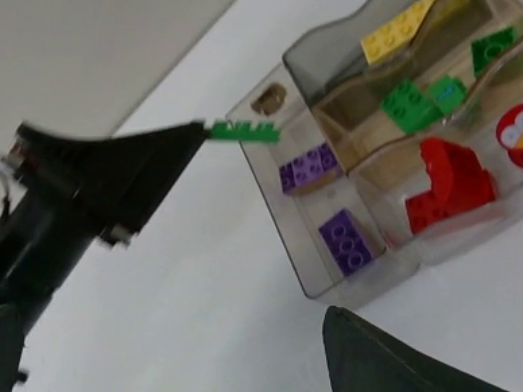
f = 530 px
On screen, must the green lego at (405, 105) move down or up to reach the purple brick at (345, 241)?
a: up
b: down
b
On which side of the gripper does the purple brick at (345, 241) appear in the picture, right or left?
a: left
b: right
b
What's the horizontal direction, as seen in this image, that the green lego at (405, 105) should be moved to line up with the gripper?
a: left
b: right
a
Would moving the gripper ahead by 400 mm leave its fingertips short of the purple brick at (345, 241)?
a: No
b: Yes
a
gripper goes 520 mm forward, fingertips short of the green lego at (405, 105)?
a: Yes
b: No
b
